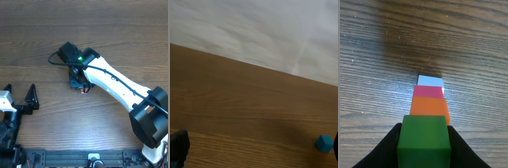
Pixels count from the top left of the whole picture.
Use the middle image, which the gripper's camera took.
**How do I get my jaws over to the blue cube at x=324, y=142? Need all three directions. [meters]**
Right 0.133 meters, then down 0.193 meters, then forward 0.180 meters.

